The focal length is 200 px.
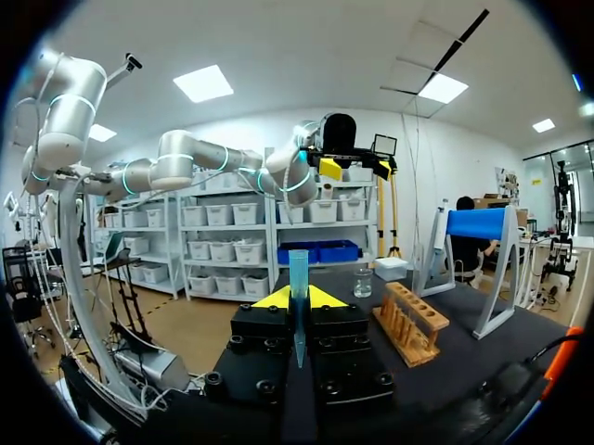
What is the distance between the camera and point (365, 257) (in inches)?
81.93

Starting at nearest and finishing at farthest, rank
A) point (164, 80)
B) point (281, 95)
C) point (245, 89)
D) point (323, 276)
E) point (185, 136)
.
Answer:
point (185, 136)
point (323, 276)
point (164, 80)
point (245, 89)
point (281, 95)

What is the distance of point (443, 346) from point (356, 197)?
1.771 metres

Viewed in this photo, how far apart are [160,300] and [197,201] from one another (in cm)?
152.3

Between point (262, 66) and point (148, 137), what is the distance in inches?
108.84

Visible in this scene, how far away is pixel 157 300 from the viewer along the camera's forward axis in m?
1.897

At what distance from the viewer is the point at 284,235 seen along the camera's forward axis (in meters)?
2.586

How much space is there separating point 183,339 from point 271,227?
57.58 inches

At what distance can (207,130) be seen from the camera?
2.663m

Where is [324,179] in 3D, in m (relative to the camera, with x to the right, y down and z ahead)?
(0.258, -0.411, 2.126)

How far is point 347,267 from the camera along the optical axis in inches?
90.60

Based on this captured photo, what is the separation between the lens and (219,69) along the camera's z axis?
1.518 metres

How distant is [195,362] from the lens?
976 millimetres

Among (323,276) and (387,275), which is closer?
(387,275)

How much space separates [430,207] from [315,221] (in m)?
1.897

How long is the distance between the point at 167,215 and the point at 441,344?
2.691 meters

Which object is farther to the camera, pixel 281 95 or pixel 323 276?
pixel 281 95

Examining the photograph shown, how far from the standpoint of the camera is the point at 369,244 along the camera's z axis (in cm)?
243.9

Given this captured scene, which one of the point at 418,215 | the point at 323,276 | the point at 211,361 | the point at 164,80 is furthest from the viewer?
the point at 418,215

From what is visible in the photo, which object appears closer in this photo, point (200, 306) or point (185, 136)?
point (185, 136)

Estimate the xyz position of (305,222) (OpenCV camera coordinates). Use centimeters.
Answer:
(5.4, 5.9, 216.4)

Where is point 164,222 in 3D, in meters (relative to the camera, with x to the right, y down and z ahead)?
(-1.819, 0.072, 2.161)

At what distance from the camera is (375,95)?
2.173 m
